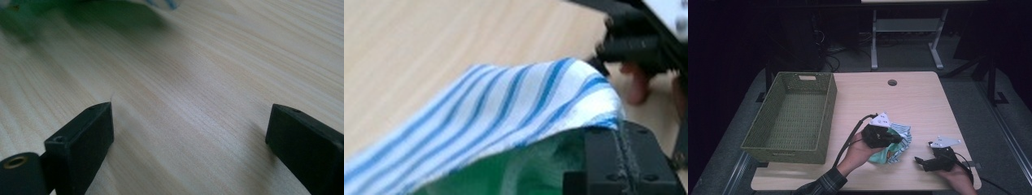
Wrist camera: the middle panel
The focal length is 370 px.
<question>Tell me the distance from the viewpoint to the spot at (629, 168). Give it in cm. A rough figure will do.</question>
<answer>9cm</answer>
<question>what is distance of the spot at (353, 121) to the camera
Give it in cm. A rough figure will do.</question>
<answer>27cm</answer>
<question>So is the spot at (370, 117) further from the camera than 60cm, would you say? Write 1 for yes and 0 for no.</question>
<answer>0</answer>
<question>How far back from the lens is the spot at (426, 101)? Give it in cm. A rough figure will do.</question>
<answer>29cm</answer>
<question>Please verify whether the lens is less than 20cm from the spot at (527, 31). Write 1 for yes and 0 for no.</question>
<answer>0</answer>
